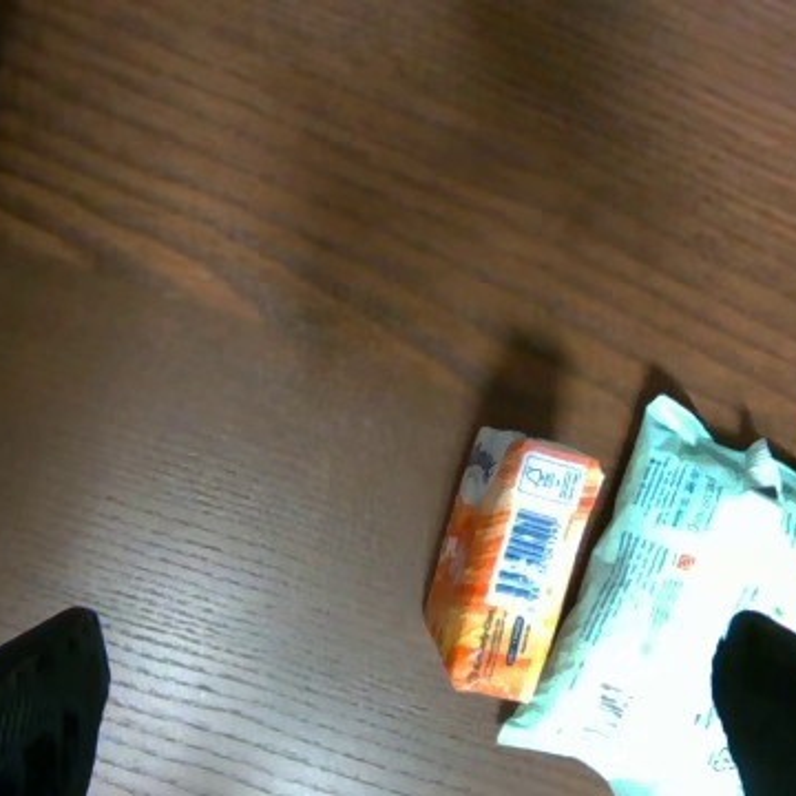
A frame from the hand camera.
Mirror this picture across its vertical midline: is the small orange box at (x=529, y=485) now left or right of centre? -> left
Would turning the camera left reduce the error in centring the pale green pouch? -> no
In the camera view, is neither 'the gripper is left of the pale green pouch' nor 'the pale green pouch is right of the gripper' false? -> yes
